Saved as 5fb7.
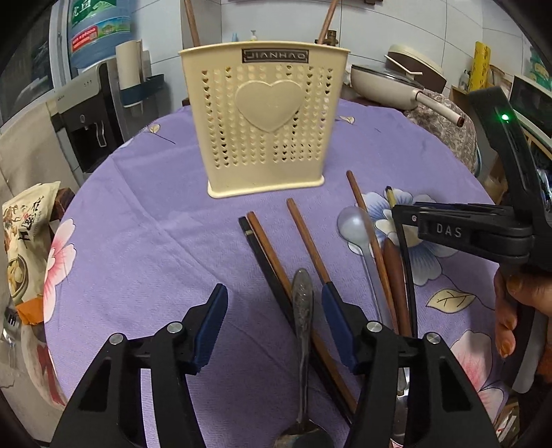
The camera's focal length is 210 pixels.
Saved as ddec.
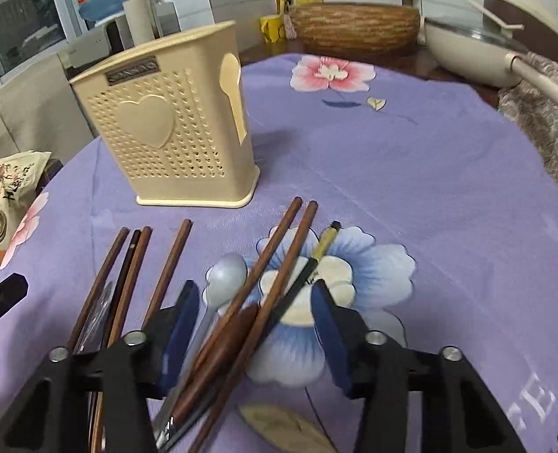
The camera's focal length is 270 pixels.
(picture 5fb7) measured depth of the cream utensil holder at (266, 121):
165 mm
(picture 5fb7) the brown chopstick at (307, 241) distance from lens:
177 mm
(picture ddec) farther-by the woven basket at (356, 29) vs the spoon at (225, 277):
297 mm
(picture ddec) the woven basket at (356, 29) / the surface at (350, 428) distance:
694 mm
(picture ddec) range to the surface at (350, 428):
115 mm
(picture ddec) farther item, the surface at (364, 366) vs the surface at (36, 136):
the surface at (36, 136)
